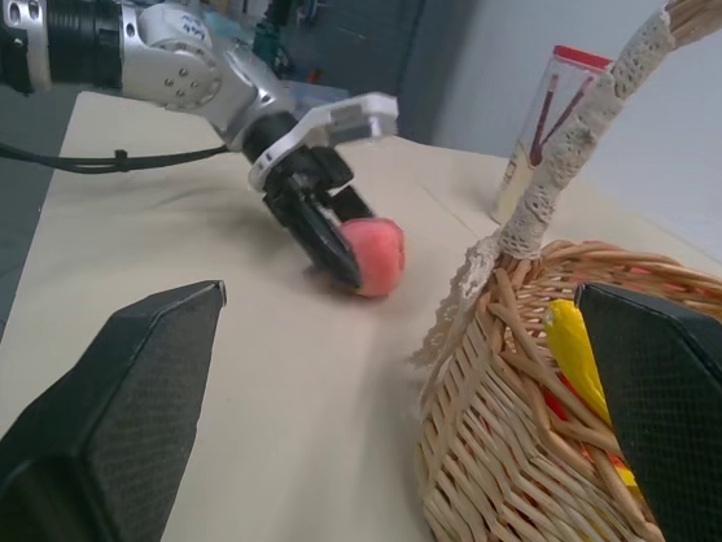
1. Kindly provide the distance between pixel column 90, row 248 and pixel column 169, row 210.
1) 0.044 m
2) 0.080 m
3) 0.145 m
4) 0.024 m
2
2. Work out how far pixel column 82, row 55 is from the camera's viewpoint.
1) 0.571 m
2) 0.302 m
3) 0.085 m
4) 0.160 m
2
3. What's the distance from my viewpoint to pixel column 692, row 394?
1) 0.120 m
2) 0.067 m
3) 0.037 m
2
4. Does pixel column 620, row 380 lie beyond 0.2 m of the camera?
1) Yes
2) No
2
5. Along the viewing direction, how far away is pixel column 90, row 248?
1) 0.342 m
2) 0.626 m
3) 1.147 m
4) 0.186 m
1
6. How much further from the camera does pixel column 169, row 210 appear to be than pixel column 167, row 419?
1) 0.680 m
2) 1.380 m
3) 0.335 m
3
